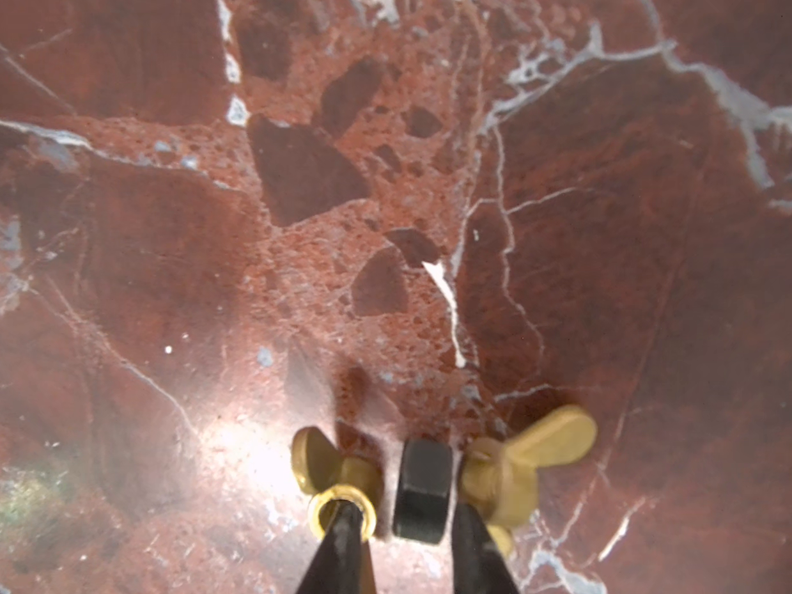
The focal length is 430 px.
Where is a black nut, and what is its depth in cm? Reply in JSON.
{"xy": [424, 497], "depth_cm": 9.6}
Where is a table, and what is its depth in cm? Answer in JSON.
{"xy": [667, 222], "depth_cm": 10.2}
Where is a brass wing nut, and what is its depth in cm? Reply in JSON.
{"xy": [527, 448], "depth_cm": 10.5}
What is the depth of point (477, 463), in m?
0.11
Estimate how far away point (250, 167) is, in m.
0.11
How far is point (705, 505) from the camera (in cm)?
11.2
